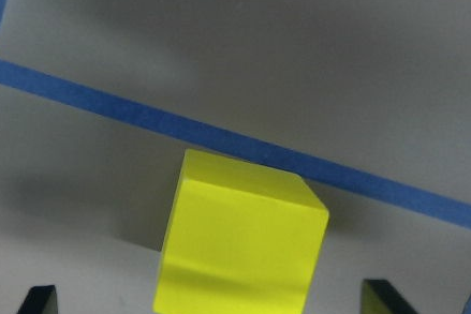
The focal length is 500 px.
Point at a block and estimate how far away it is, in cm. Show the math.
Position in the image: (238, 248)
Endpoints: (166, 229), (315, 266)
Apparent size = √((315 - 166)² + (266 - 229)²) = 154 px
Real size ≈ 4.7 cm
Distance = focal length · real size / apparent size = 500 · 4.7 / 154 = 15.3 cm
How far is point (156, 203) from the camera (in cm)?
20.8
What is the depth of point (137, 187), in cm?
20.8
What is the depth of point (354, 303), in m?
0.209
